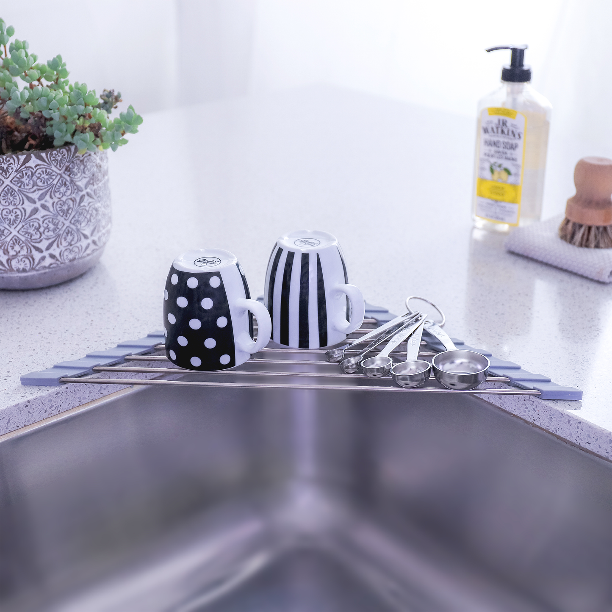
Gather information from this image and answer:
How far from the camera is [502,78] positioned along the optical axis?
805 mm

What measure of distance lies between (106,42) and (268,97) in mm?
1699

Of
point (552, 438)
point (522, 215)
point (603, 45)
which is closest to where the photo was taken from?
point (552, 438)

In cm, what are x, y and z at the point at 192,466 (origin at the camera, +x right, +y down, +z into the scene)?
(-12, 16, 69)

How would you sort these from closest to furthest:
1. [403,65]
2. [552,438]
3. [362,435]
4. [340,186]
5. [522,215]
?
[552,438] < [362,435] < [522,215] < [340,186] < [403,65]

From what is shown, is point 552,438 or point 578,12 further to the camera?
point 578,12

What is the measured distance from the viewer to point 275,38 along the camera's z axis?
10.8 ft

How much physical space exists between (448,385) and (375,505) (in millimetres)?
205

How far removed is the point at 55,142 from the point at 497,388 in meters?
0.48

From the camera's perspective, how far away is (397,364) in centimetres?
59

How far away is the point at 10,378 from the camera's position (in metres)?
0.62

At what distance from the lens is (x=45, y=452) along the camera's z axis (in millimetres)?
609

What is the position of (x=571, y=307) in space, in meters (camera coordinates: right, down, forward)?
(0.28, 0.00, 0.72)

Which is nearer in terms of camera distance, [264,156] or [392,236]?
[392,236]

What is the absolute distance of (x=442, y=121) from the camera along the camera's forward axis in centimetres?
142

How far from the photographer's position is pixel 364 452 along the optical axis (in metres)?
0.70

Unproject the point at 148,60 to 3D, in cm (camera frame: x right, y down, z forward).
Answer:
(-75, -116, 319)

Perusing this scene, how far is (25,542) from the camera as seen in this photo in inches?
23.9

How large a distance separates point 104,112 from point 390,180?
0.55 metres

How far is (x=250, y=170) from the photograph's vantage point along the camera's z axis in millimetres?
1159

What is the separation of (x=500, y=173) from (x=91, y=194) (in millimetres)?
489

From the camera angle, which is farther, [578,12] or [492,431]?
[578,12]

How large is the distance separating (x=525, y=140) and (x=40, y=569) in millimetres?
698
